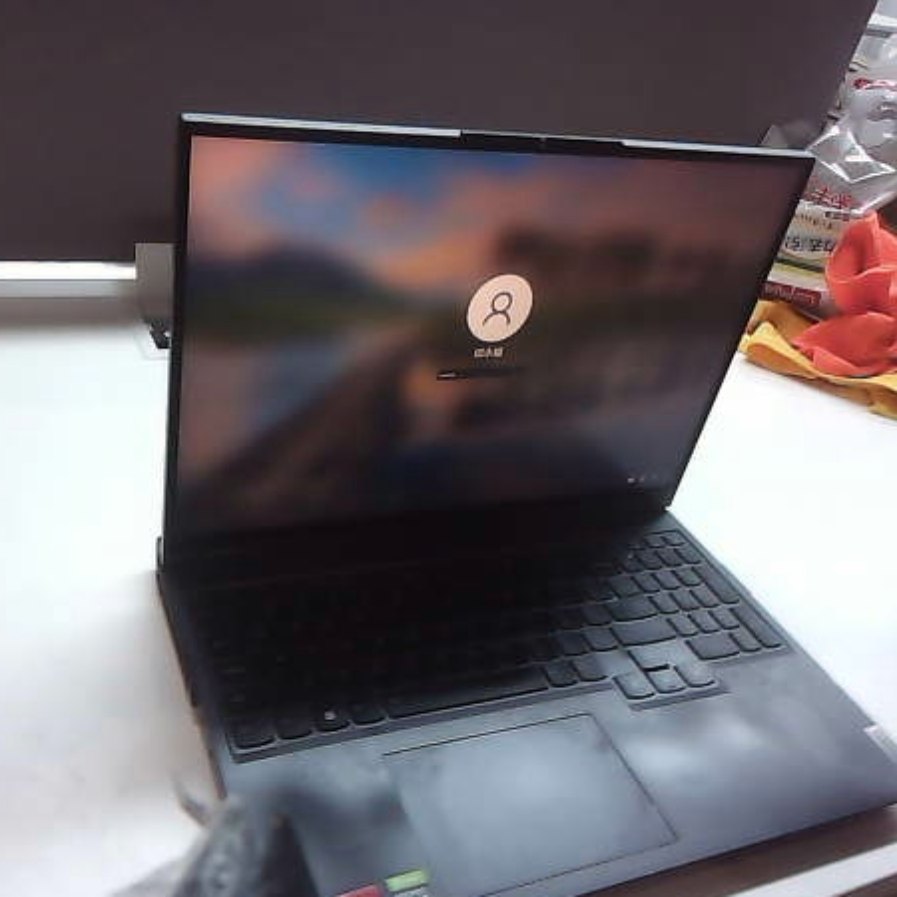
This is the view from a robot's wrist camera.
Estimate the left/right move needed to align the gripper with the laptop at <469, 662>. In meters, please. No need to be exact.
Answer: The lateral shift required before the jaws line up with the laptop at <469, 662> is 0.08 m to the right.
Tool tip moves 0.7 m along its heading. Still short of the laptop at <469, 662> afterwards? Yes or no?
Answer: No.
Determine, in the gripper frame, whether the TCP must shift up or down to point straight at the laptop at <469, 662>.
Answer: For pointing at the laptop at <469, 662>, the required vertical shift in the tool frame is down.
